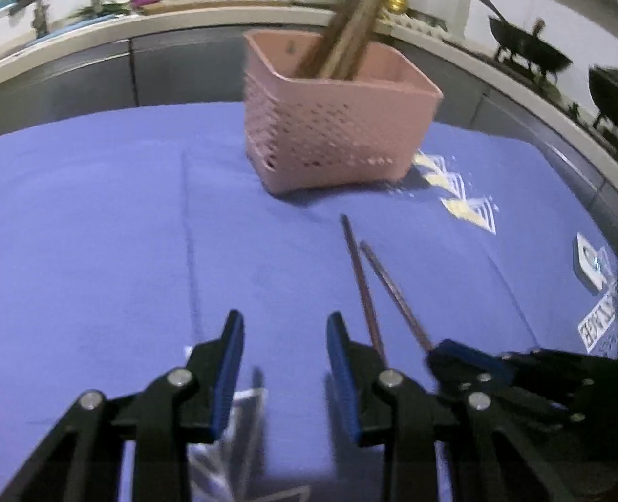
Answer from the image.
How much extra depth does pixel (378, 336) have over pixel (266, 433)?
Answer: by 4.7 centimetres
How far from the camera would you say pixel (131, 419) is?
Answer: Roughly 5.8 centimetres.
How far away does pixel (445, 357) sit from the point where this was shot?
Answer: Close to 16.0 centimetres.
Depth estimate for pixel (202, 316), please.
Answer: 17.2 centimetres, roughly.
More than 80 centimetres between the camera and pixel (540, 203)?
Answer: No.
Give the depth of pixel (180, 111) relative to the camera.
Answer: 33.5 centimetres or so.
